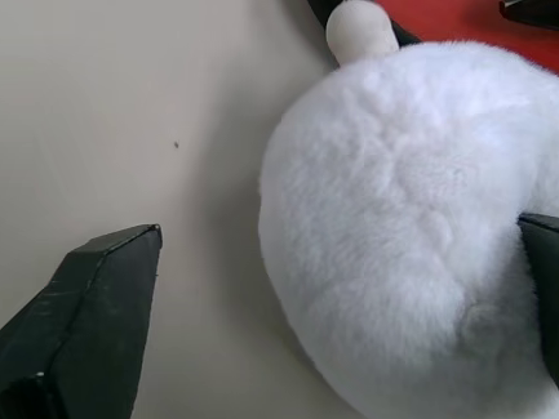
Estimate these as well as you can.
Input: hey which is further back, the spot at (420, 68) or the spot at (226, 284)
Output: spot at (226, 284)
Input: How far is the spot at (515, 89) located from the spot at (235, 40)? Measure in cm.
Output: 8.8
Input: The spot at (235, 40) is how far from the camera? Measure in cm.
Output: 15.5
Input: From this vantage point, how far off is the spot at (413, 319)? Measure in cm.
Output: 8.6
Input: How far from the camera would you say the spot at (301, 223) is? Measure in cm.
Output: 9.6
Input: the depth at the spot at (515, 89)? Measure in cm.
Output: 9.7
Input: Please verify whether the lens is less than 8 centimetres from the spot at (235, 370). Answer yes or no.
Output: No.
